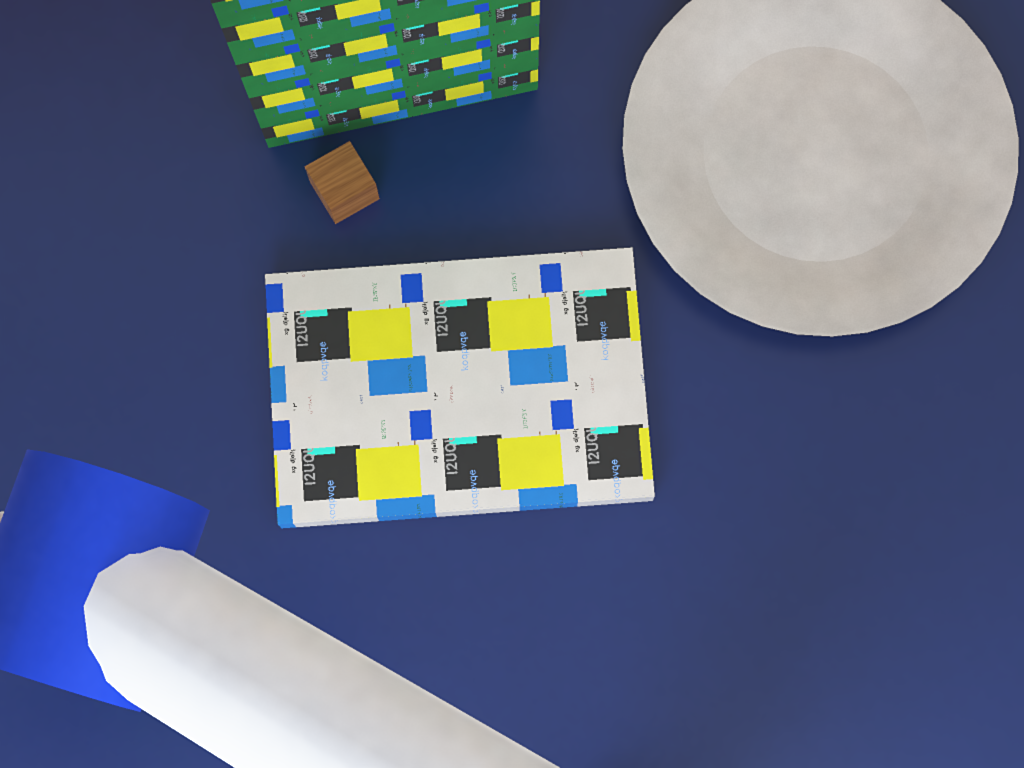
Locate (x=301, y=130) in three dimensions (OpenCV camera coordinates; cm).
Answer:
(-14.2, -17.1, 132.8)

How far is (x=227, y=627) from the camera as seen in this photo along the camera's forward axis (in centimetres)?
84.1

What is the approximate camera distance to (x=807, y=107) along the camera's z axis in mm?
1347

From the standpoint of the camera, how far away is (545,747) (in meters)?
1.26

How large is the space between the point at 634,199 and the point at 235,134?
0.28 m

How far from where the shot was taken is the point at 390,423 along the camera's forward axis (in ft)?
4.22

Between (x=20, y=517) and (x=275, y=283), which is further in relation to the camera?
(x=275, y=283)

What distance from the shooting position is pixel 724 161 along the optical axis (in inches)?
52.73

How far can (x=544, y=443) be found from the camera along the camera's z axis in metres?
1.28

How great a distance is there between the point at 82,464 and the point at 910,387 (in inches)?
24.93

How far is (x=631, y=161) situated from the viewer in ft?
4.33

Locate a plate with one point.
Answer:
(821, 157)

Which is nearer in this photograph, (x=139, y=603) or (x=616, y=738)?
(x=139, y=603)

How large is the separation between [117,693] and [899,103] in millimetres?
726

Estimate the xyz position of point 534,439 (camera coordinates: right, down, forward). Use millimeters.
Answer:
(15, 36, 1284)

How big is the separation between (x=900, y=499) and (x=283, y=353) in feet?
1.37

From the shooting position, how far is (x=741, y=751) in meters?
1.26

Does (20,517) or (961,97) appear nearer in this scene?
(20,517)
